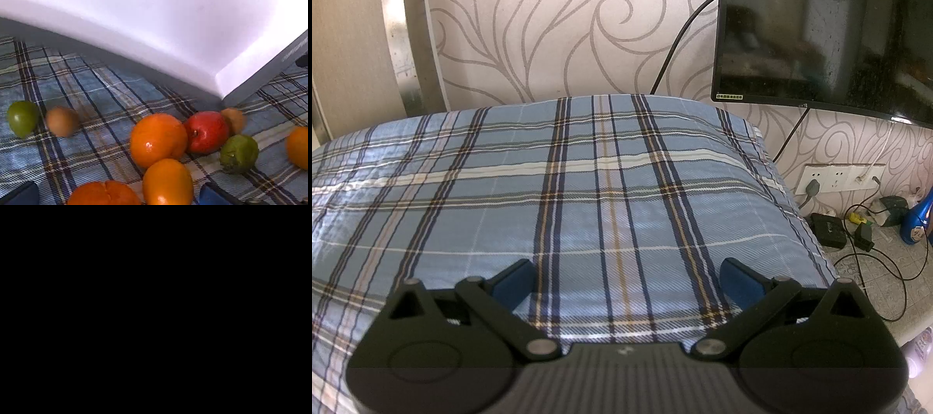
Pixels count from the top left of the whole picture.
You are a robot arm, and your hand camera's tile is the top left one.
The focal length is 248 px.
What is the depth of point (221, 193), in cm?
12.0
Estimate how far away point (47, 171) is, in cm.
16.5
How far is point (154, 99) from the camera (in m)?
0.23
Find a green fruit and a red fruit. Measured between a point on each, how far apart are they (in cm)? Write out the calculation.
Green fruit: at (23, 117), depth ~ 18.2 cm
Red fruit: at (206, 132), depth ~ 16.1 cm
Offset in the image plane ~ 13.5 cm
Depth offset = 18.2 - 16.1 = 2.1 cm
Straight-line distance = sqrt(offset in the image plane**2 + depth offset**2) = sqrt(13.5**2 + 2.1**2) = 13.7 cm
